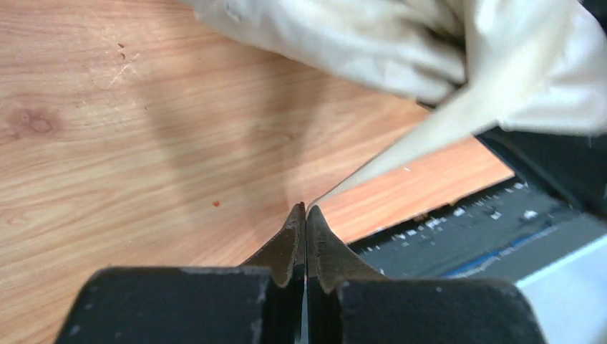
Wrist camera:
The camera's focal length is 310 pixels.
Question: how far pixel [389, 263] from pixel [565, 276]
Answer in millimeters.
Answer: 252 mm

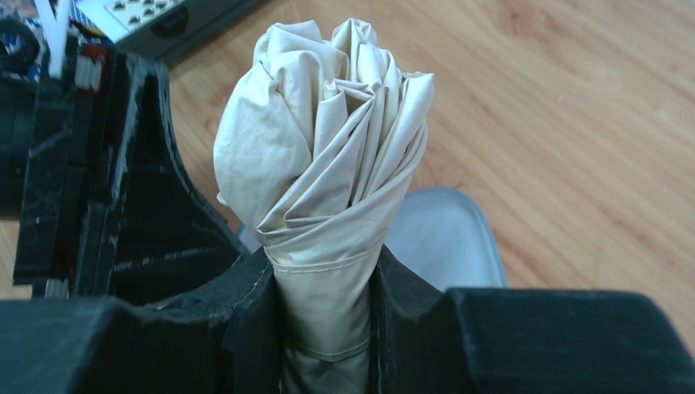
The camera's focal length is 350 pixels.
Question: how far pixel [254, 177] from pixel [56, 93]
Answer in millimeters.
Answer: 76 mm

